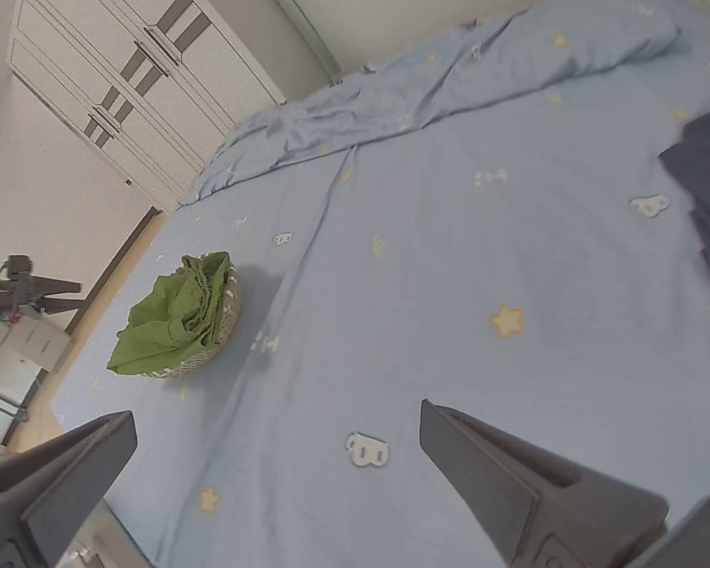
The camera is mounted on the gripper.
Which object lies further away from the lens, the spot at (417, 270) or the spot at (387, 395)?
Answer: the spot at (417, 270)
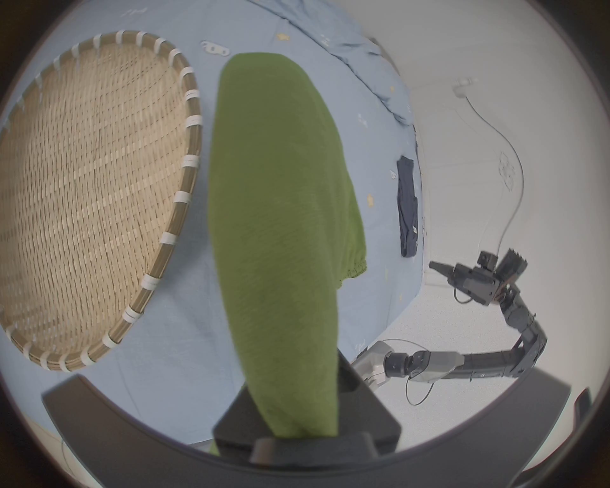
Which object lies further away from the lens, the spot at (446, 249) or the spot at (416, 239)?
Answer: the spot at (446, 249)
